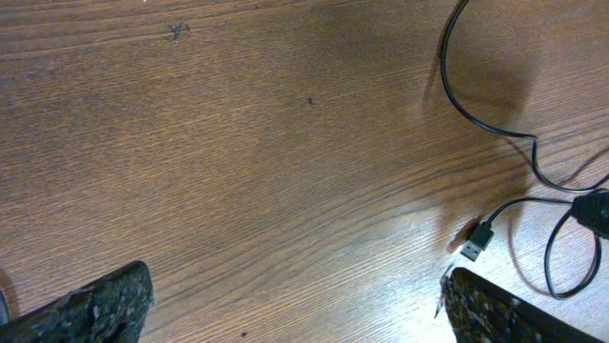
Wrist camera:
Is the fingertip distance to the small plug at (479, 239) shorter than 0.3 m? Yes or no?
yes
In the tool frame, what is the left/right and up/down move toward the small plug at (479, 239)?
right: 0.138 m, then down: 0.082 m
